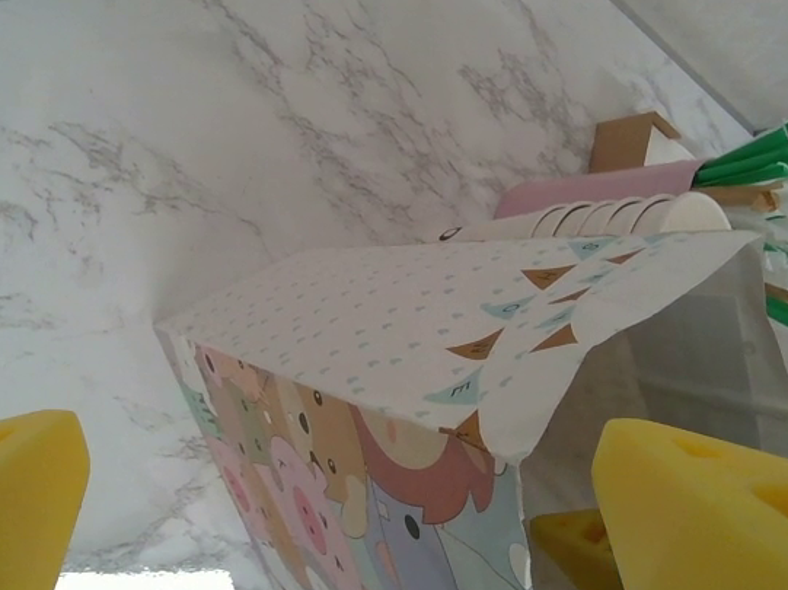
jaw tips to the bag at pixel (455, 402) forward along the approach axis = 28 mm.
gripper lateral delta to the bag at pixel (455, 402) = Right: 25 mm.
